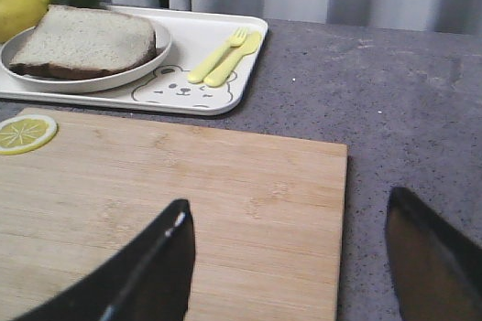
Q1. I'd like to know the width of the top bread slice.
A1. ~14 cm.

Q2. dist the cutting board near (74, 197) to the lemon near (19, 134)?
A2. ~11 cm.

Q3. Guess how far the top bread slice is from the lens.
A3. ~52 cm.

